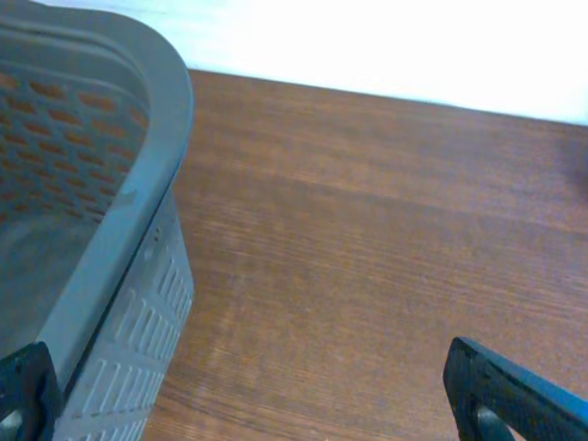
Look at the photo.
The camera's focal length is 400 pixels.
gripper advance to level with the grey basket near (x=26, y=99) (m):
0.20
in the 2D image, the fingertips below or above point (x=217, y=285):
below
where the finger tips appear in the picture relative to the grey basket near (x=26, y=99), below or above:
below
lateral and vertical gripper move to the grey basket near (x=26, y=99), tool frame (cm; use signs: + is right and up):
(-15, 3)
